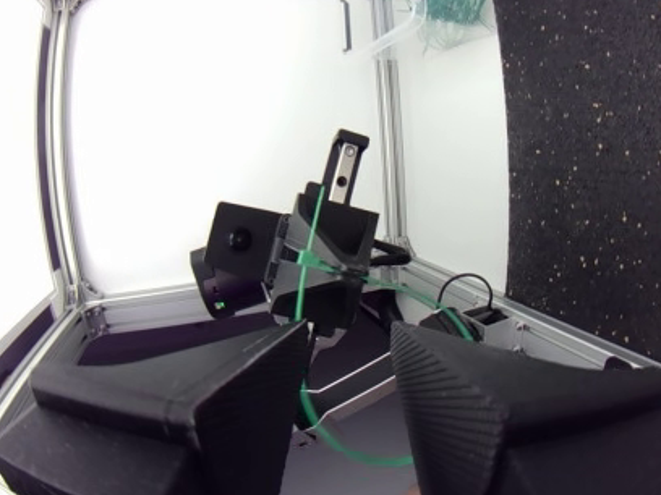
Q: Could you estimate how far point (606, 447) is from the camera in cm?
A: about 3.2 cm
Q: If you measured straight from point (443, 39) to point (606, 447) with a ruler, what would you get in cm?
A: about 64.6 cm
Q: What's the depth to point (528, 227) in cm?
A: about 47.8 cm
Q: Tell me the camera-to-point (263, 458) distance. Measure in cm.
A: about 6.7 cm
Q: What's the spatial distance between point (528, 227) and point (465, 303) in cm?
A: about 19.4 cm
